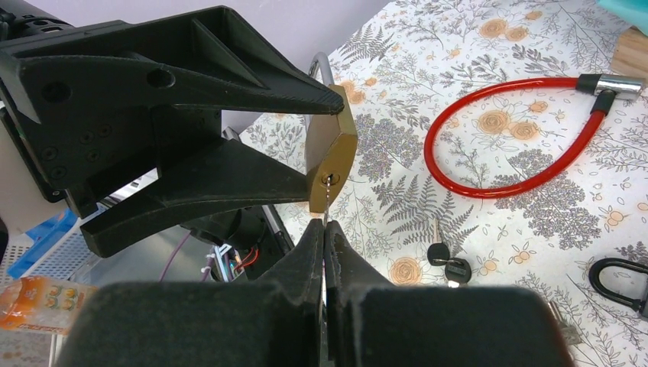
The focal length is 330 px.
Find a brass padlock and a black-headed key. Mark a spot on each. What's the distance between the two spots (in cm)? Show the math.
Brass padlock: at (332, 134), depth ≈ 15.5 cm
Black-headed key: at (458, 267), depth ≈ 37.5 cm
Gap across the image ≈ 18.7 cm
Depth gap = 37.5 - 15.5 = 22.0 cm
Straight-line distance = √(gap across the image² + depth gap²) = √(18.7² + 22.0²) = 28.9 cm
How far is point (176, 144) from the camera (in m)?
0.19
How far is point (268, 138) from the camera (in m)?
0.67
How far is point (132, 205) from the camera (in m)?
0.17
